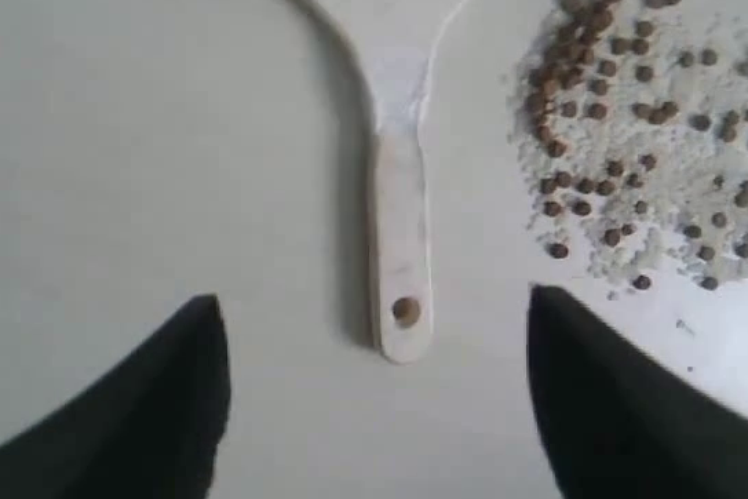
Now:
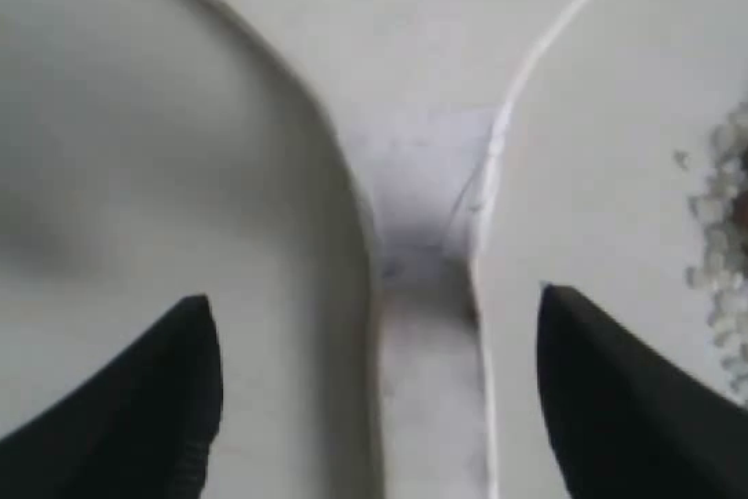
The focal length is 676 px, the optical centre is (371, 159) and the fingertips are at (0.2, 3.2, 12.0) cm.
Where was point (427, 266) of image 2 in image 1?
[398, 126]
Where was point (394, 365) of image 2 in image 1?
[382, 177]
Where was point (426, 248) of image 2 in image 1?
[398, 117]
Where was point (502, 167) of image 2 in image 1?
[432, 77]
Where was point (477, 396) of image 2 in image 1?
[420, 192]
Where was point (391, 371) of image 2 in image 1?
[381, 180]
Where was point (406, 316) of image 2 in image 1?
[388, 152]
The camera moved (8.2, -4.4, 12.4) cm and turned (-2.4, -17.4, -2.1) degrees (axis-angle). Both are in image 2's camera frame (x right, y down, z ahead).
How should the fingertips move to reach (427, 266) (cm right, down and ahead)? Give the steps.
In image 1: (398, 126)
Lens distortion: small
Without the rotation = (398, 126) rotated by (2.4, 17.4, 2.1) degrees = (615, 99)
Parallax in x = 615 - 427 = 188 px
Pixels from centre = 615 - 371 = 244 px
Depth = (focal length * move right - pixels from centre * move ahead) / parallax = (676 * 8.2 - 244 * 12.4) / 188 = (5543.2 - 3025.6) / 188 = 2517.6 / 188 = 13.4 cm
Right of the camera = (x - centre x) * depth / focal length = (427 - 371) * 13.4 / 676 = 1.1 cm
Down from the camera = (y - centre y) * depth / focal length = (266 - 159) * 13.4 / 676 = 2.1 cm
From the fingertips = (right, down, depth) - fingertips = (1.1, 2.1, 13.4) - (0.2, 3.2, 12.0) = (0.9, -1.1, 1.4) cm
Is that point where the fingertips would close? no
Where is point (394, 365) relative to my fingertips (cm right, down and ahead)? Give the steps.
In image 1: (382, 177)
Lens distortion: small
Without the rotation = (382, 177) rotated by (2.4, 17.4, 2.1) degrees = (595, 153)
Parallax in y = 153 - 365 = -212 px
Pixels from centre = 153 - 159 = -6 px
Depth = (focal length * move down - pixels from centre * move ahead) / parallax = (676 * (-4.4) - (-6) * 12.4) / (-212) = (-2974.4 - (-74.4)) / (-212) = -2900 / (-212) = 13.7 cm
Right of the camera = (x - centre x) * depth / focal length = (394 - 371) * 13.7 / 676 = 0.5 cm
Down from the camera = (y - centre y) * depth / focal length = (365 - 159) * 13.7 / 676 = 4.2 cm
From the fingertips = (right, down, depth) - fingertips = (0.5, 4.2, 13.7) - (0.2, 3.2, 12.0) = (0.3, 1.0, 1.7) cm
Is that point where the fingertips would close? maybe
